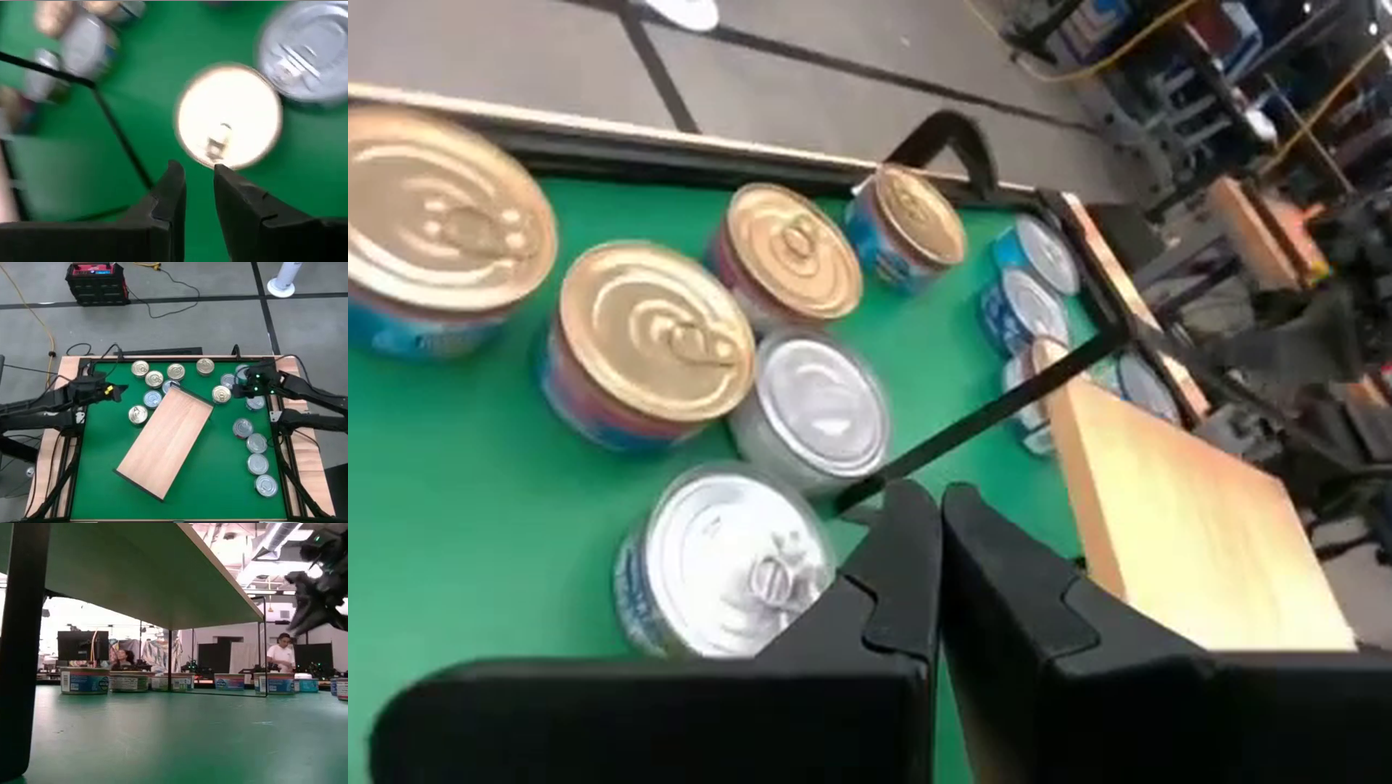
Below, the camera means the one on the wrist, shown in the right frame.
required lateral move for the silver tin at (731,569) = left
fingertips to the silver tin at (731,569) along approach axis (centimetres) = 13.8
